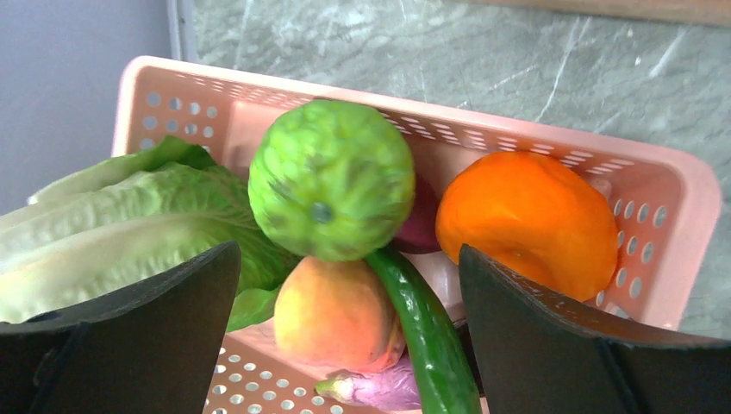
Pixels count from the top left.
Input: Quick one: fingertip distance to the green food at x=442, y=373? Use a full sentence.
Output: The straight-line distance between the gripper tips and the green food at x=442, y=373 is 0.080 meters.
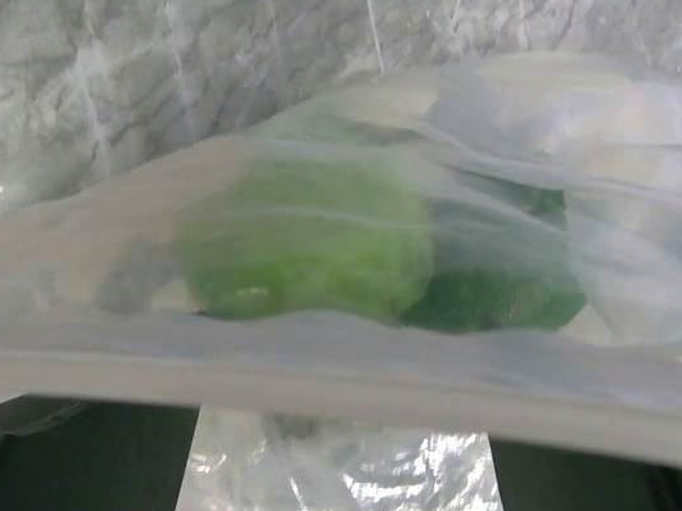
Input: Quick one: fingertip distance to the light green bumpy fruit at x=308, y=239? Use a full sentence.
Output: The straight-line distance between the gripper tips and the light green bumpy fruit at x=308, y=239 is 0.030 meters.
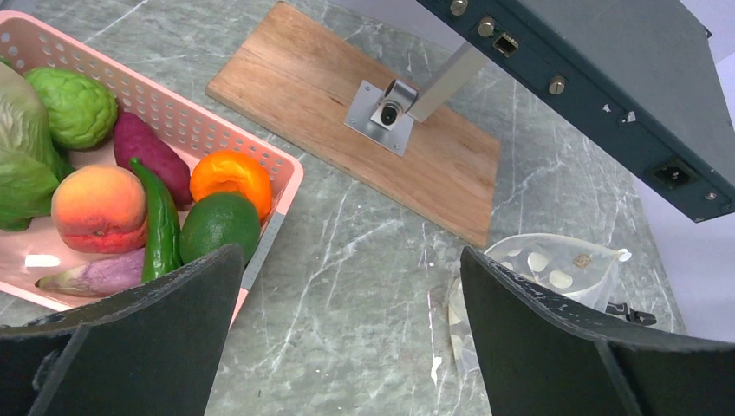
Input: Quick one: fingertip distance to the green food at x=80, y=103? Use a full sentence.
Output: The straight-line distance between the gripper tips and the green food at x=80, y=103 is 0.329 meters.
